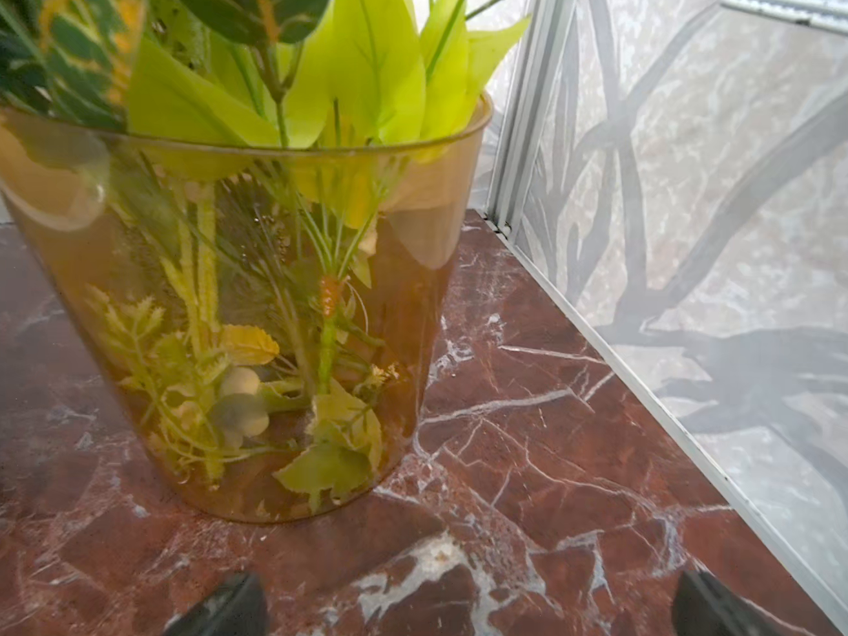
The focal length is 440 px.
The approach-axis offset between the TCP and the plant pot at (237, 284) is 5.4 centimeters.
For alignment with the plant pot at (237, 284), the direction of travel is left.
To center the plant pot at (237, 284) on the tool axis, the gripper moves 6.6 centimeters left and 4.6 centimeters up.
